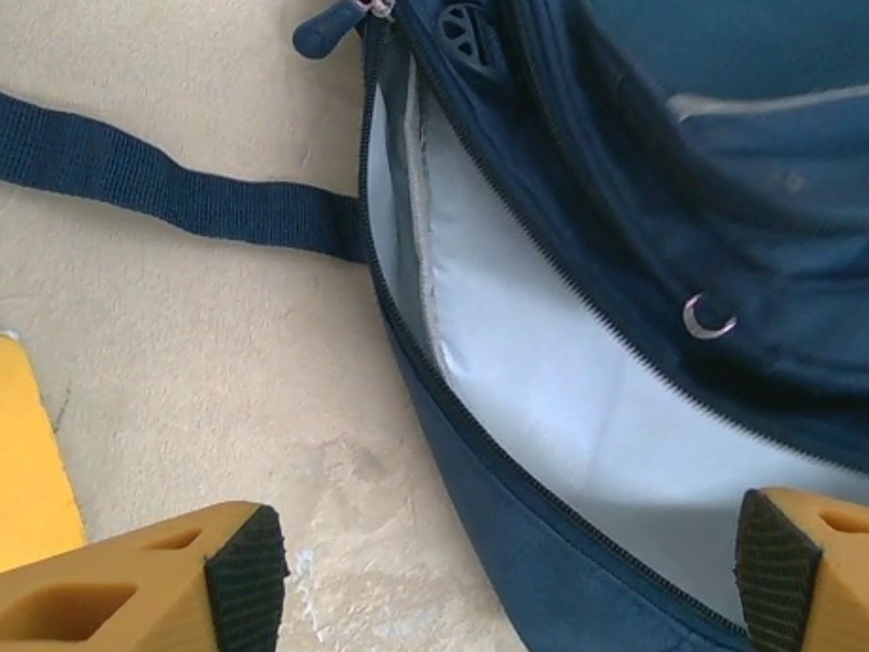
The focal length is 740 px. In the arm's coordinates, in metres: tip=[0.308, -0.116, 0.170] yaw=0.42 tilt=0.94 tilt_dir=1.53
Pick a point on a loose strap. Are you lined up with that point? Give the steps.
Loose strap: at (108, 163)
Going straight down, the gripper lands at: (230, 525)
Gap right in the image: about -0.052 m
Gap up in the image: about 0.105 m
Image right, in the arm's axes = (cos(yaw), sin(yaw)) = (cos(0.42), sin(0.42)) = (0.913, 0.408)
Image up, in the arm's axes = (-sin(yaw), cos(yaw)) = (-0.408, 0.913)
Move = gap right * image right + gap up * image up = -0.052 * (0.913, 0.408) + 0.105 * (-0.408, 0.913) = (-0.090, 0.075) m
New position = tip + move = (0.308, -0.116) + (-0.090, 0.075) = (0.218, -0.041) m
Distance to move = sqrt((-0.090)^2 + 0.075^2) = 0.117 m
Lined up (within 0.02 m)? 0.117 >= 0.02, so no
